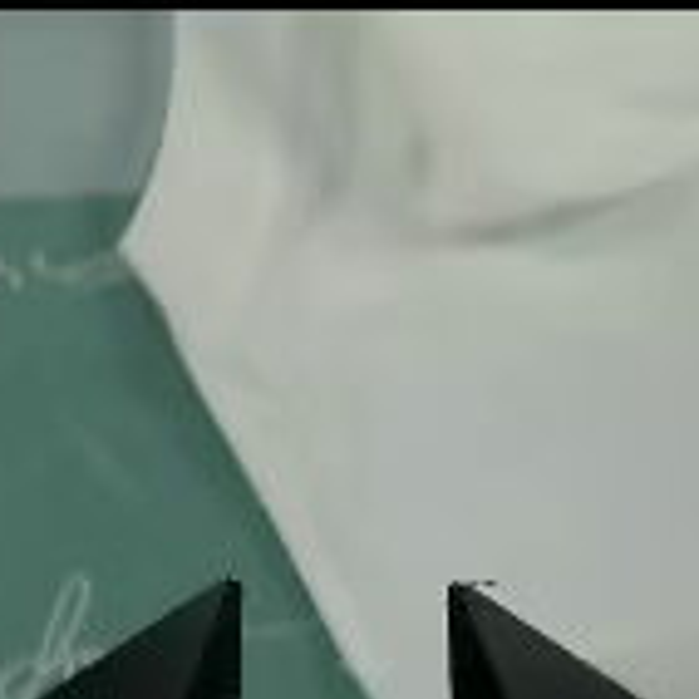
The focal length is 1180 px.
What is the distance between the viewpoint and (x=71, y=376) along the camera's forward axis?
0.285m

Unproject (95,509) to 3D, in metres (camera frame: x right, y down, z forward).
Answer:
(-0.065, 0.041, 0.300)

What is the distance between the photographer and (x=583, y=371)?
0.326 meters

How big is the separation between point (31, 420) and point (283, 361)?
0.208 ft

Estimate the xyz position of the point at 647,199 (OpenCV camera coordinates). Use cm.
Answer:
(7.8, -3.9, 31.2)

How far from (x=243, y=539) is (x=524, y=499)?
82mm

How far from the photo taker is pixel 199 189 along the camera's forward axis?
278 millimetres

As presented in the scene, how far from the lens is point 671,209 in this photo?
0.315 meters

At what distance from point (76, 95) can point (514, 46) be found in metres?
0.103

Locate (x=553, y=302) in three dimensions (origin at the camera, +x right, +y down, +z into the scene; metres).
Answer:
(0.054, -0.012, 0.316)

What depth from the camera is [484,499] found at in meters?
0.332

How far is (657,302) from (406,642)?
0.121 metres

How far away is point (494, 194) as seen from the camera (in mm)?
298

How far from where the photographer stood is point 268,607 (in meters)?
0.325

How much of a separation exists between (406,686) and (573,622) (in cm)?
5.6

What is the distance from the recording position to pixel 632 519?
1.149 feet

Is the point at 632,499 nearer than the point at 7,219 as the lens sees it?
No

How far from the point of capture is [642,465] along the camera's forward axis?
1.128 feet

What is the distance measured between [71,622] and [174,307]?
91mm
